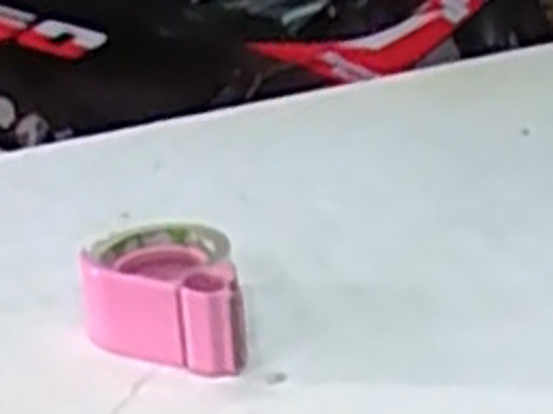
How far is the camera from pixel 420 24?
1977 mm

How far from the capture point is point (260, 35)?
75.41 inches

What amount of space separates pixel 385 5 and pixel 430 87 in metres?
0.658

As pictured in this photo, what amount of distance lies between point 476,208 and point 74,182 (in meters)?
0.398

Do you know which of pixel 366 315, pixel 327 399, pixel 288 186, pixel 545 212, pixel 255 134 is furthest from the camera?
pixel 255 134

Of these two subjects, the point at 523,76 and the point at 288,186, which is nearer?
the point at 288,186

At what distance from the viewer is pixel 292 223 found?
100.7cm

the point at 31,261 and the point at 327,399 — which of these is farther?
the point at 31,261

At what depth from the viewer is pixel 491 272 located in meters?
0.894

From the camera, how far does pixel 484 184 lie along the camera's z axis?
40.88 inches

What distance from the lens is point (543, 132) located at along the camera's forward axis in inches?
45.15

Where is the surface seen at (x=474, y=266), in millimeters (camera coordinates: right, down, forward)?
(146, 44, 905)

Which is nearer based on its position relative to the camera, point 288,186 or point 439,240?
point 439,240

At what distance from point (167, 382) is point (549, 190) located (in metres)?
0.374

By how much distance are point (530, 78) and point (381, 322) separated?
20.57 inches

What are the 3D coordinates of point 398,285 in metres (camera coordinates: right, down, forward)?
(0.088, 0.057, 0.891)

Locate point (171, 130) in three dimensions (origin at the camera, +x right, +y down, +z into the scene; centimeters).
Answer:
(-10.5, -7.7, 125.8)

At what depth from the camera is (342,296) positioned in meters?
0.892

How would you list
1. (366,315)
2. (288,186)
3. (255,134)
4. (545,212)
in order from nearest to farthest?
(366,315)
(545,212)
(288,186)
(255,134)

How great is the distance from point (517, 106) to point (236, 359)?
1.614 ft

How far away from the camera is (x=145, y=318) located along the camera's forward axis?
841 mm

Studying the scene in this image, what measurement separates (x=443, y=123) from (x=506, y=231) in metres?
0.255

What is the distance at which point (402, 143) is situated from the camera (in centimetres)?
115.8
